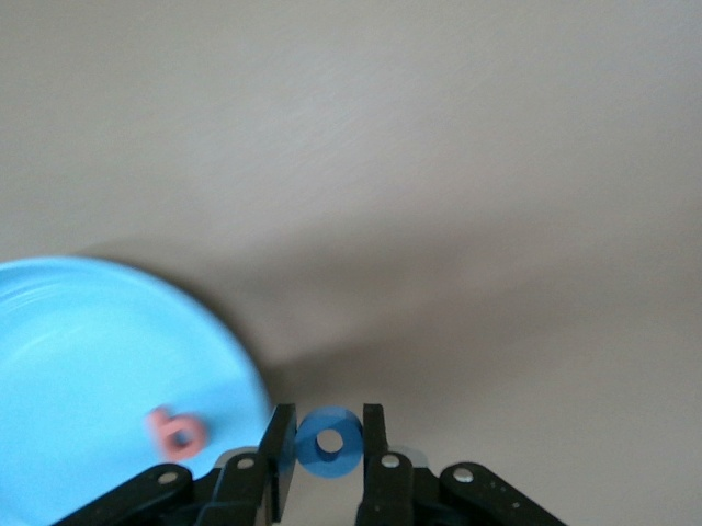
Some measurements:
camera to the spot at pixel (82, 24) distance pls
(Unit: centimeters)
20.6 cm
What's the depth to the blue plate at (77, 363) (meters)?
0.228 m
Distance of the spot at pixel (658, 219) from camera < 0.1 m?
no
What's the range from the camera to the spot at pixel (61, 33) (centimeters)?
20.6 cm
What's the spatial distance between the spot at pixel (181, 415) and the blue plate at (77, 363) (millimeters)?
62 mm
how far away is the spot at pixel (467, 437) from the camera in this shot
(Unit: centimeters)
25.3 cm
